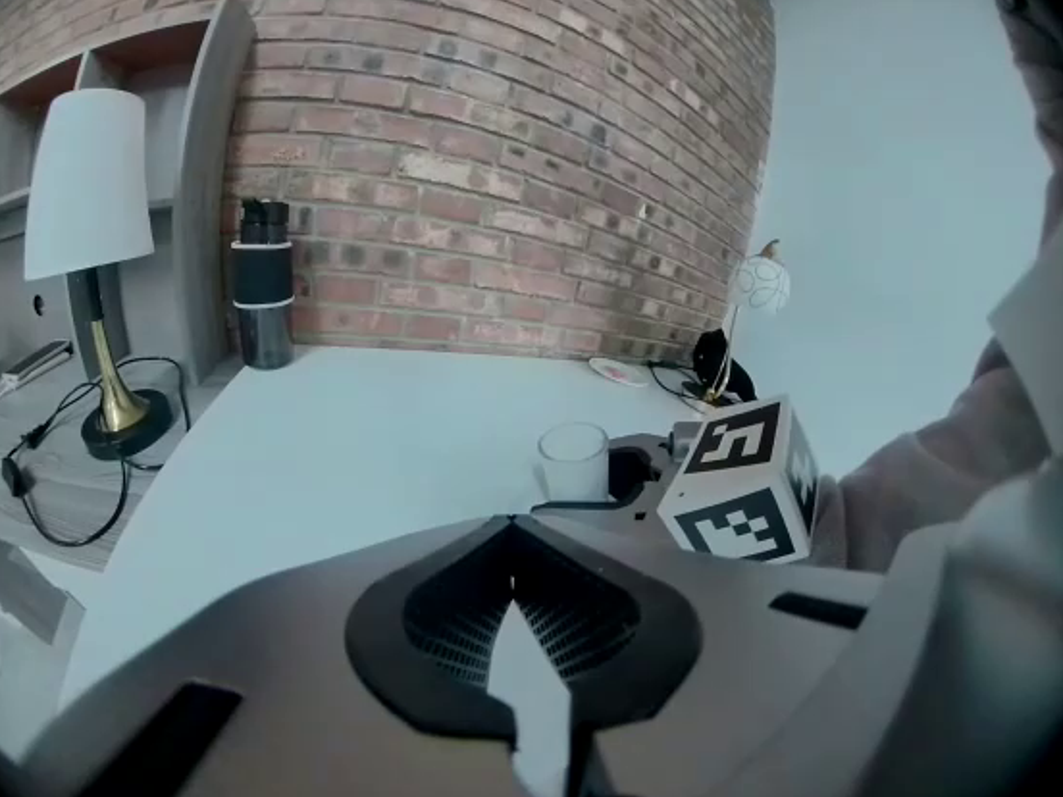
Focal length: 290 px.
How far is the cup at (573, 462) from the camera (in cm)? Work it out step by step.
Physical span ≈ 5.6 cm
Opposite edges: (538, 462), (609, 462)
Span in pixels = 609 - 538 = 71 px
Distance from the camera = focal length * physical span / span in pixels = 290 * 5.6 / 71 = 22.9 cm
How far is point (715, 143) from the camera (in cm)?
58.2
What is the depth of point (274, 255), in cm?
31.7
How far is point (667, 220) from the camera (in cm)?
64.2
